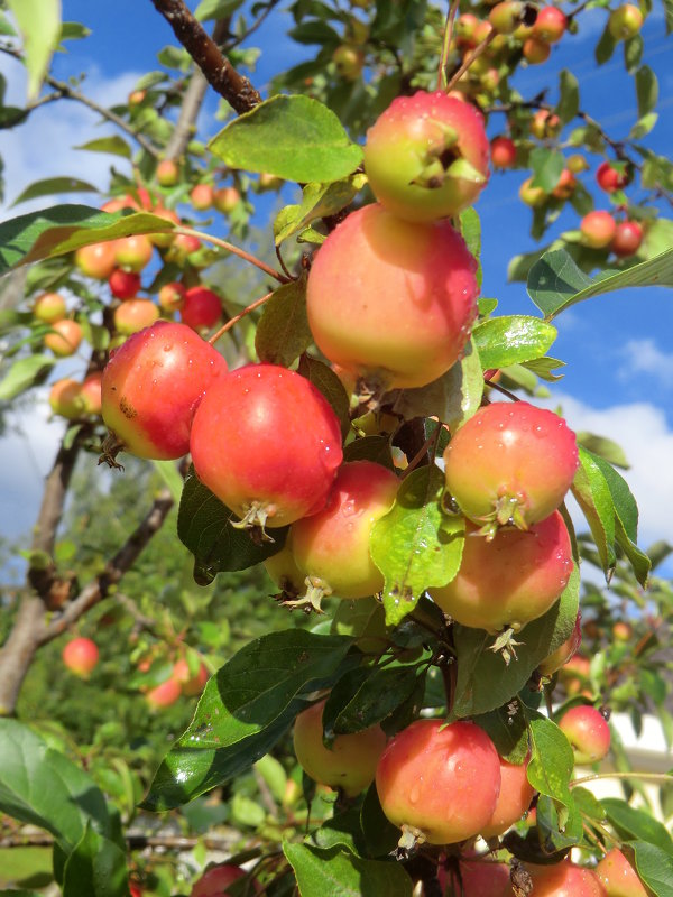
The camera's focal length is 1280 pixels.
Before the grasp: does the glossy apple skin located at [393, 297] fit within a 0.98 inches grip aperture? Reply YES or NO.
NO

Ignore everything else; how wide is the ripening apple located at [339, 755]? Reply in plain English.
Somewhere near 1.2 inches.

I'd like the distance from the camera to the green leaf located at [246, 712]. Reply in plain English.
Looks like 15.8 inches.

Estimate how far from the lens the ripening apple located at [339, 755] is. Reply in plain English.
Depth: 16.9 inches.

